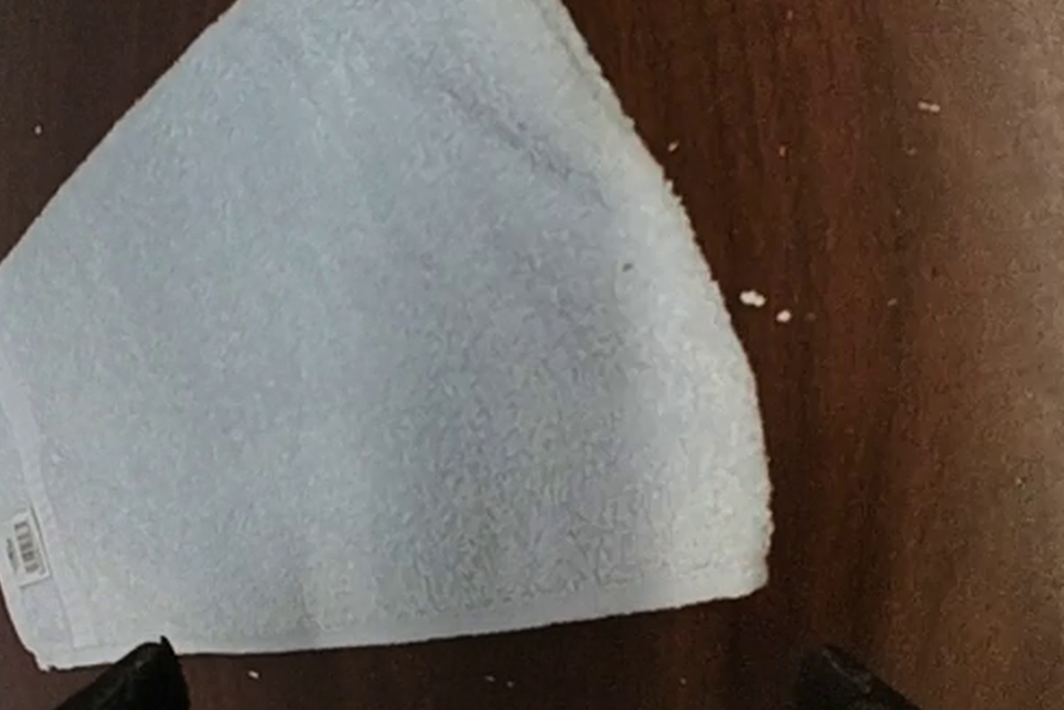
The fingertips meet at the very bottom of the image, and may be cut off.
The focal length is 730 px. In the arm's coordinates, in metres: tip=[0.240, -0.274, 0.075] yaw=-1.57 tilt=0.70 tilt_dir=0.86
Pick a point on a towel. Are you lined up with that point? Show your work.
Towel: at (357, 358)
Where the gripper would land if lowered vertically: (626, 591)
Error right in the image ≈ -0.067 m
Error up in the image ≈ 0.045 m
Image right, in the arm's axes = (cos(yaw), sin(yaw)) = (cos(-1.57), sin(-1.57)) = (0.001, -1.000)
Image up, in the arm's axes = (-sin(yaw), cos(yaw)) = (1.000, 0.001)
Move = error right × image right + error up × image up = -0.067 × (0.001, -1.000) + 0.045 × (1.000, 0.001) = (0.045, 0.067) m
Goal = tip + move = (0.240, -0.274) + (0.045, 0.067) = (0.285, -0.207) m
Distance to move = √(0.045² + 0.067²) = 0.081 m
Lined up (within 0.02 m)? 0.081 ≥ 0.02, so no
